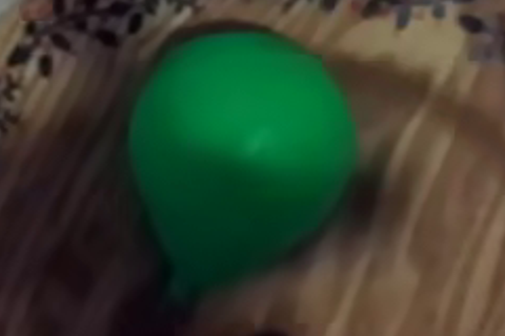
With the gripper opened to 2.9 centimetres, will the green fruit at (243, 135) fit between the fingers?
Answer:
no
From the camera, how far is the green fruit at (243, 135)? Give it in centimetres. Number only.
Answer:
21.6
